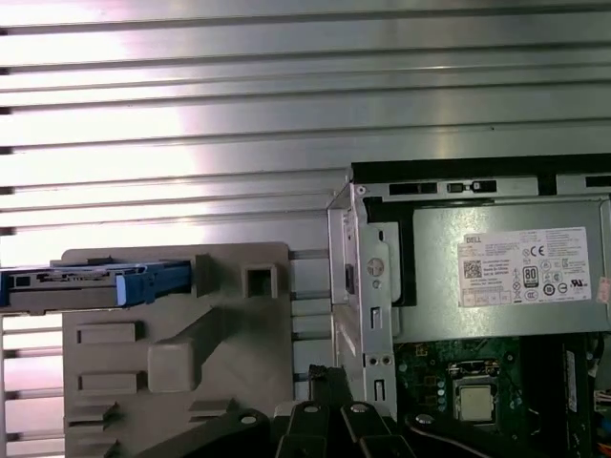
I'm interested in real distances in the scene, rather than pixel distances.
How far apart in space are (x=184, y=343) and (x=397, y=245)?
0.14 meters

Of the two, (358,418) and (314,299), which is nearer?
(358,418)

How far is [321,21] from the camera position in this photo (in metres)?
0.38

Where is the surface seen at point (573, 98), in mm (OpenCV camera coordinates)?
(275, -139, 383)

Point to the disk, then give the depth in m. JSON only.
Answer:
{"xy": [67, 284], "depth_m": 0.214}

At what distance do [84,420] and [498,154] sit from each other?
1.547 feet

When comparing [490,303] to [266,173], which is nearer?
[490,303]

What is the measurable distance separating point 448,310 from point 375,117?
0.750 feet

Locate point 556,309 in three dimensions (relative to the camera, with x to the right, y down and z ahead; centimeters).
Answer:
(14.4, 4.4, 21.5)

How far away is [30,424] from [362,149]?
41.8 cm

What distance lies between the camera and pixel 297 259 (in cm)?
37.1

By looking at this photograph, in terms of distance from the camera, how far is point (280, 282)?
1.191ft

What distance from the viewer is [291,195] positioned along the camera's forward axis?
1.221 feet

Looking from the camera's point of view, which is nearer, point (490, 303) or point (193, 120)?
point (490, 303)

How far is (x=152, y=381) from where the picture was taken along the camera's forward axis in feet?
0.73

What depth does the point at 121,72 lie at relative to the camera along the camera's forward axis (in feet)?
1.22

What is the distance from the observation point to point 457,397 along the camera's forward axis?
0.34 meters

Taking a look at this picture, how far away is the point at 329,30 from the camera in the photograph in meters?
0.38
